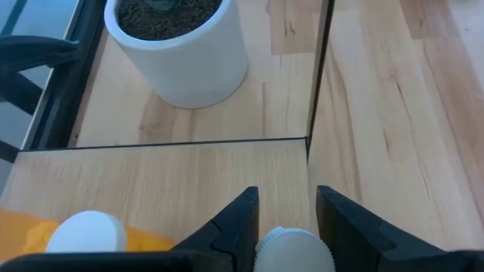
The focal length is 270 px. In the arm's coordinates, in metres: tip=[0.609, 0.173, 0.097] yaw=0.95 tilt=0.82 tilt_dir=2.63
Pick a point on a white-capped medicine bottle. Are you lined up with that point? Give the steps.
White-capped medicine bottle: pixel (293, 259)
Spot straight below the gripper: (289, 223)
Offset right in the image: about 0.001 m
Offset up in the image: about -0.026 m
Image right, in the arm's axes = (cos(yaw), sin(yaw)) = (cos(0.95), sin(0.95)) = (0.582, 0.813)
Image up, in the arm's axes = (-sin(yaw), cos(yaw)) = (-0.813, 0.582)
Move = offset right * image right + offset up * image up = 0.001 * (0.582, 0.813) + (-0.026) * (-0.813, 0.582) = (0.022, -0.014) m
Goal = tip + move = (0.609, 0.173) + (0.022, -0.014) = (0.631, 0.159) m
Distance to move = sqrt(0.022^2 + (-0.014)^2) = 0.026 m
Lined up (within 0.02 m)? 0.026 >= 0.02, so no
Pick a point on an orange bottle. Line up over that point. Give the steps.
Orange bottle: pixel (85, 237)
Spot straight below the gripper: (289, 223)
Offset right in the image: about -0.070 m
Offset up in the image: about -0.018 m
Image right, in the arm's axes = (cos(yaw), sin(yaw)) = (cos(0.95), sin(0.95)) = (0.582, 0.813)
Image up, in the arm's axes = (-sin(yaw), cos(yaw)) = (-0.813, 0.582)
Move = offset right * image right + offset up * image up = -0.070 * (0.582, 0.813) + (-0.018) * (-0.813, 0.582) = (-0.026, -0.067) m
Goal = tip + move = (0.609, 0.173) + (-0.026, -0.067) = (0.583, 0.106) m
Distance to move = sqrt((-0.026)^2 + (-0.067)^2) = 0.072 m
Lined up before moving (within 0.02 m)? 0.072 >= 0.02, so no
